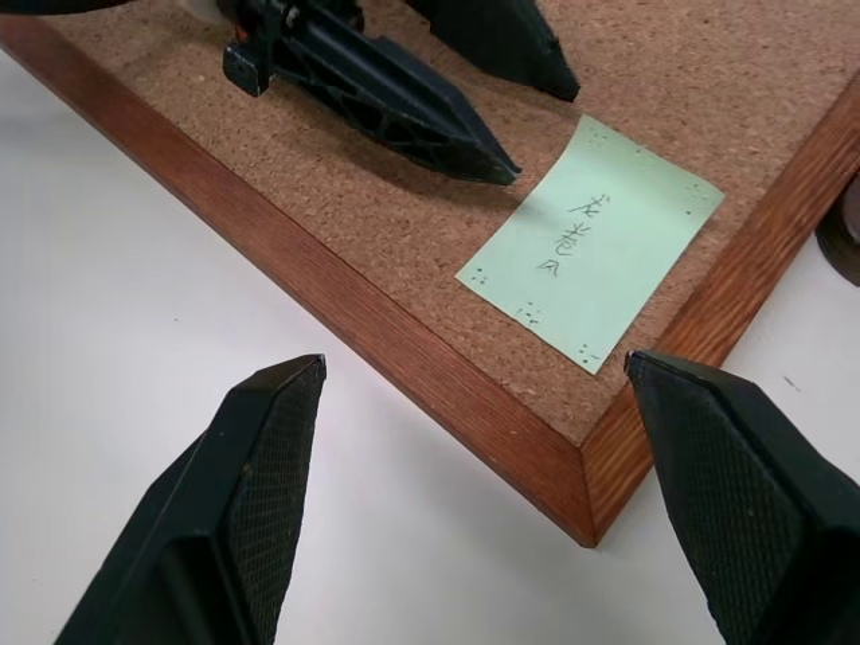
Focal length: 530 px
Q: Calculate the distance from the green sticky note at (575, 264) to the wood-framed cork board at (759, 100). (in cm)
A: Approx. 9.7 centimeters
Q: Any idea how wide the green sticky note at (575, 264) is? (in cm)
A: Approx. 4.9 centimeters
